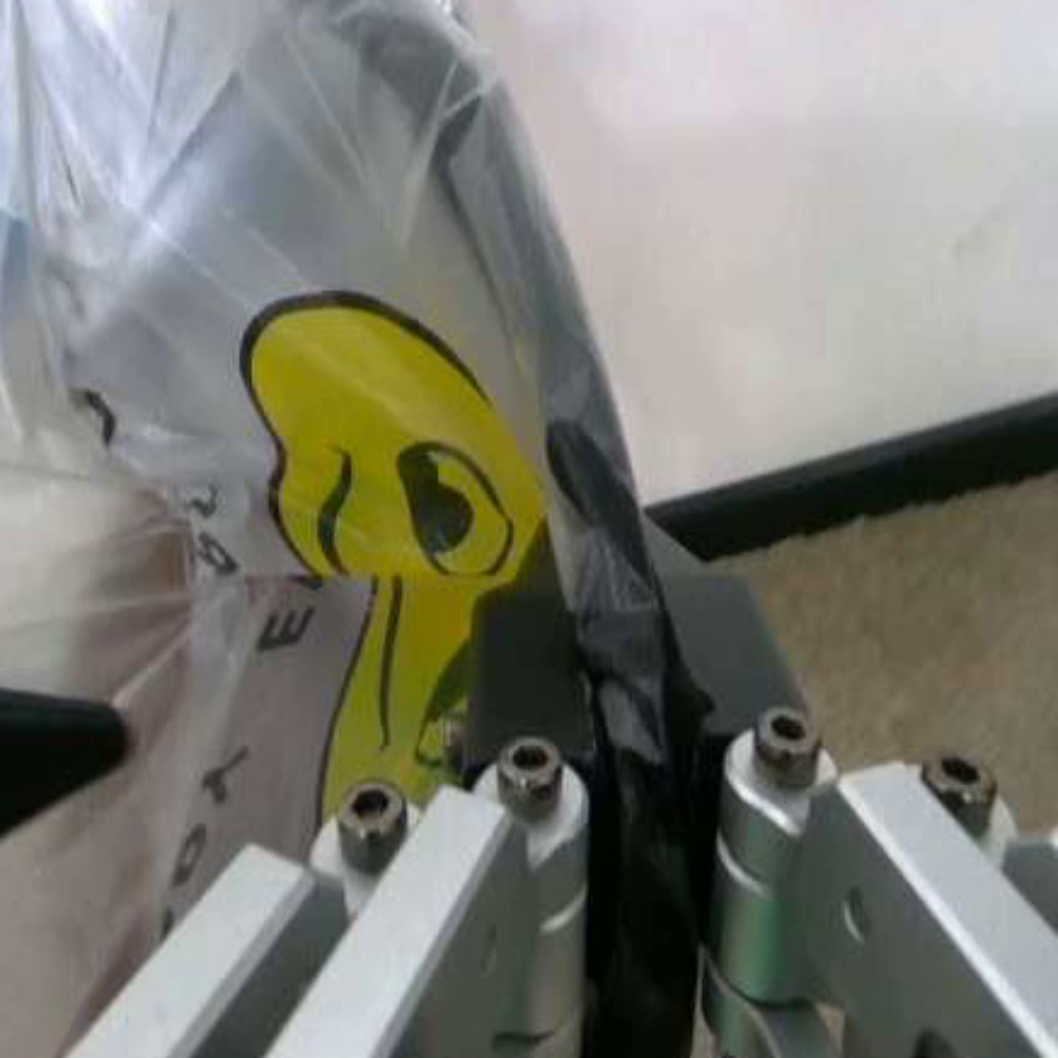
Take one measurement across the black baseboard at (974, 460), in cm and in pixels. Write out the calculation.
True size ≈ 4.4 cm
Endpoints: (963, 421), (982, 486)
Size in the image = √((982 - 963)² + (486 - 421)²) = 68 px
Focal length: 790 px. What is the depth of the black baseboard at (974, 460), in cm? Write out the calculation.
Depth = focal length · true size / size in the image = 790 · 4.4 / 68 = 51.1 cm
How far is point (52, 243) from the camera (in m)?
0.142
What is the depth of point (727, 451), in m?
0.506
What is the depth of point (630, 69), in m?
0.365
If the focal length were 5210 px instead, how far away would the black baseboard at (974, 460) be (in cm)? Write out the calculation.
Depth = focal length · true size / size in the image = 5210 · 4.4 / 68 = 337.1 cm
